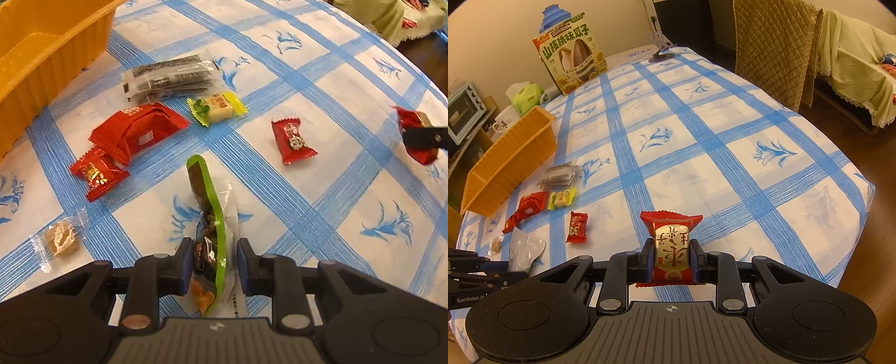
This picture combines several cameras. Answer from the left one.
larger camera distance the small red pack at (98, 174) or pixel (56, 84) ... pixel (56, 84)
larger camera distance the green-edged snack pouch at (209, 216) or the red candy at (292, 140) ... the red candy
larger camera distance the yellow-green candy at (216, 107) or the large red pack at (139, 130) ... the yellow-green candy
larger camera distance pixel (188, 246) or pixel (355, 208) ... pixel (355, 208)
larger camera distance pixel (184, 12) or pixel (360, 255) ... pixel (184, 12)
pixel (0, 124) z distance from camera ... 0.16 meters
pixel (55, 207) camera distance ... 0.17 meters
